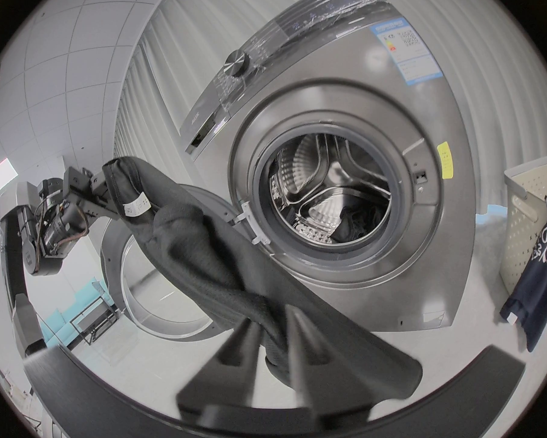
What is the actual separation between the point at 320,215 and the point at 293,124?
448 millimetres

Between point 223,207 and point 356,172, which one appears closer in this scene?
point 223,207

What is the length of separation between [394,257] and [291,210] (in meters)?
0.428

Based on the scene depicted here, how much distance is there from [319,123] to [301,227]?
0.481 metres

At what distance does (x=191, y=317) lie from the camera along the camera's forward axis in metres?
0.364

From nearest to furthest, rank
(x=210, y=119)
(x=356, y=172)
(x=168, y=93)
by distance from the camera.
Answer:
(x=210, y=119), (x=356, y=172), (x=168, y=93)

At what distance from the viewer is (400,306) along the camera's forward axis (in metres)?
0.295

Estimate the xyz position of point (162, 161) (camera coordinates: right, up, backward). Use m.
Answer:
(-1.168, 0.613, -1.397)

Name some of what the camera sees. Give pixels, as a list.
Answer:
- garment (210, 257)

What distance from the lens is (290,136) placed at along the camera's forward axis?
268mm

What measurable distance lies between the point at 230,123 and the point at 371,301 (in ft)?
1.797

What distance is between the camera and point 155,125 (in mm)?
1216

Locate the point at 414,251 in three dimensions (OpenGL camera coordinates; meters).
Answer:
(0.274, -0.061, -0.240)

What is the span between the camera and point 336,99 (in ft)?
0.671

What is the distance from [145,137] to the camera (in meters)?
1.402

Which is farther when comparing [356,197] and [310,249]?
[356,197]

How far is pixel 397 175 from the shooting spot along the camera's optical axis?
209mm

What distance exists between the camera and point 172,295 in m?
0.346
